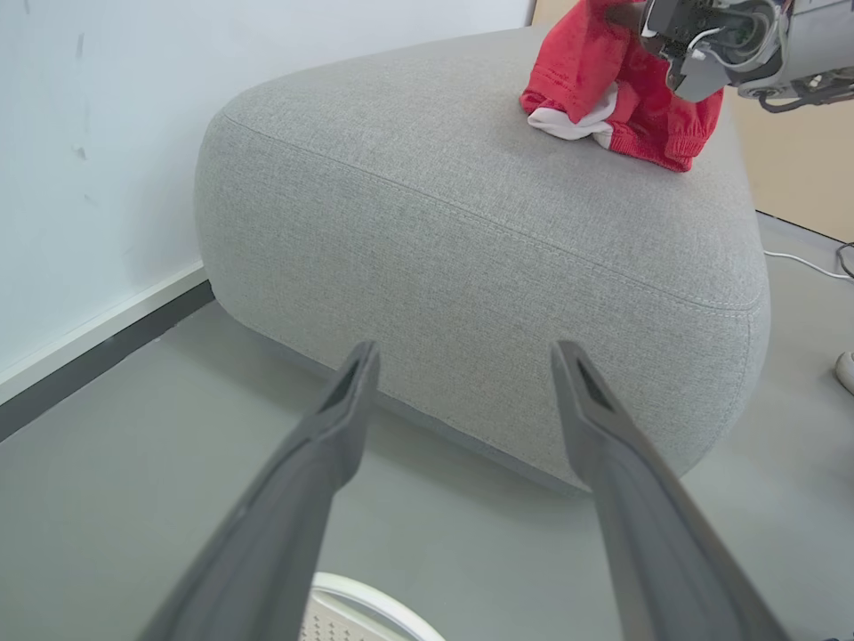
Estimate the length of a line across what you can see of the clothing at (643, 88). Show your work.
True span: about 16.4 cm
Opposite edges: (541, 46), (717, 119)
Span in the image = sqrt((717 - 541)^2 + (119 - 46)^2) = 191 px
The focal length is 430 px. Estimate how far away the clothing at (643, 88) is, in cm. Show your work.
Distance = focal length * true span / span in the image = 430 * 16.4 / 191 = 36.9 cm
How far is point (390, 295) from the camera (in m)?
0.371
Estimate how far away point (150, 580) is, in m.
0.379
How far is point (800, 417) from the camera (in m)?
0.701
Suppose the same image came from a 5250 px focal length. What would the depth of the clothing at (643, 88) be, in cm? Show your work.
Distance = focal length * true span / span in the image = 5250 * 16.4 / 191 = 450.8 cm
